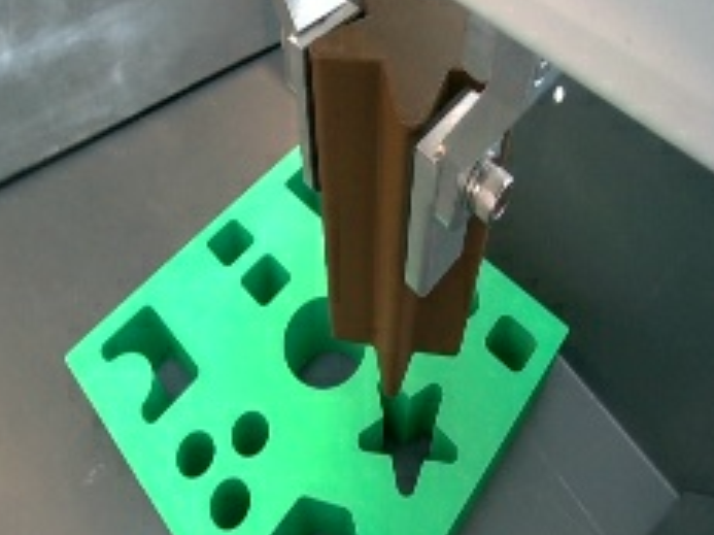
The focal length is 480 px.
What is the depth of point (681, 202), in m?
0.265
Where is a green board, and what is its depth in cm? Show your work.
Location: (208, 375)
Edge pixels: (109, 317), (457, 525)
Size in the image = √((457 − 109)² + (525 − 317)²) = 405 px
Actual size ≈ 23.9 cm
Depth = focal length × actual size / size in the image = 480 × 23.9 / 405 = 28.3 cm
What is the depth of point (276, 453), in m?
0.273
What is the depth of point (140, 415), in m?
0.286
